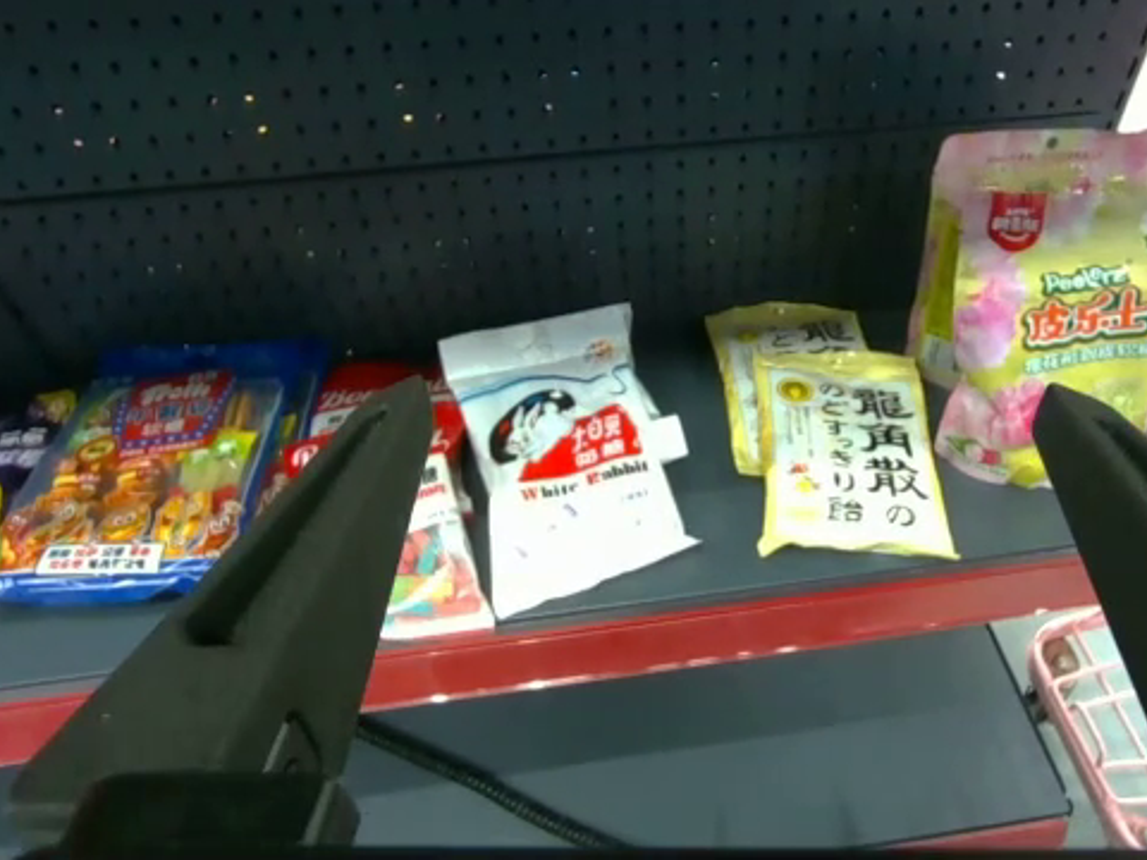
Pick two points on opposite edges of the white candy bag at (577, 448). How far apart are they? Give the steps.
Real size ≈ 12.0 cm
Endpoints: (484, 475), (654, 427)
Size in pixels = √((654 − 484)² + (475 − 427)²) = 177 px
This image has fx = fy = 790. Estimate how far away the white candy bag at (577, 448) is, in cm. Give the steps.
Depth = focal length × real size / size in pixels = 790 × 12.0 / 177 = 53.6 cm
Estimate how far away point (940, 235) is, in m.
0.541
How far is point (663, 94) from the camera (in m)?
0.556
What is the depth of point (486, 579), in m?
0.506
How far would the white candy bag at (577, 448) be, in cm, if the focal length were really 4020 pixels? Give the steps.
Depth = focal length × real size / size in pixels = 4020 × 12.0 / 177 = 272.5 cm
